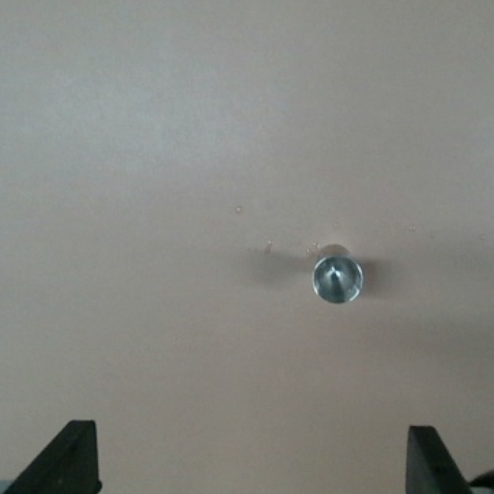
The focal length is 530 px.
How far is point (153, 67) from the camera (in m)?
0.599
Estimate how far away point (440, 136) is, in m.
0.592
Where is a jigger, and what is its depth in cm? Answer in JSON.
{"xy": [338, 279], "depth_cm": 51.1}
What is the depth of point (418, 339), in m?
0.627
